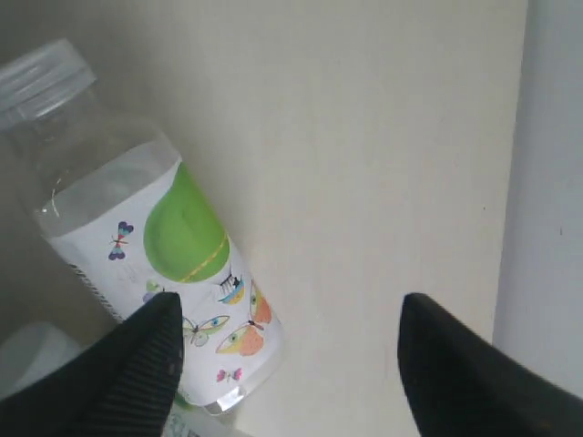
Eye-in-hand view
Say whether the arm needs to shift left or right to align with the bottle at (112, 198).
Left
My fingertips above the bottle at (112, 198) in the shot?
No
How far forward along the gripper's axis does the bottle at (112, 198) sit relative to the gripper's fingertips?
~2.5 inches
